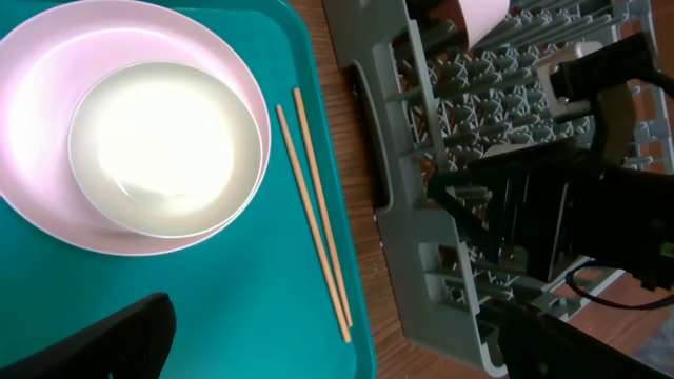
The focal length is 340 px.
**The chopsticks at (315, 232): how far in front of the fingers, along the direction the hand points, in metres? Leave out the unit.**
0.203

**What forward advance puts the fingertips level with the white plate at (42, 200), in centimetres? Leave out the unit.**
12.6

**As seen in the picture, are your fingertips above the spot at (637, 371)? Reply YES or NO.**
YES.

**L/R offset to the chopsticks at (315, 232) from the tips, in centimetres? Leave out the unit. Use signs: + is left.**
2.1

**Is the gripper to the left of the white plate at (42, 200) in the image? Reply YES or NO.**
NO.

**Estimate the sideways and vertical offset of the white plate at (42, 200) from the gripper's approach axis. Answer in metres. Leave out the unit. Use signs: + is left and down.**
(0.194, 0.032)

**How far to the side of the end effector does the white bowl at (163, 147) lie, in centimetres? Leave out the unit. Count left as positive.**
13.5

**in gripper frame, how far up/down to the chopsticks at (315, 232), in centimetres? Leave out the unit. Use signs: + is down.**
10.6

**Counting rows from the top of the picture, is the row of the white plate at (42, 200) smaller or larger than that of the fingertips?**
Smaller.

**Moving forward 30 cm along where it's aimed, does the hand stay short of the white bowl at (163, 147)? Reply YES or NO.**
NO.

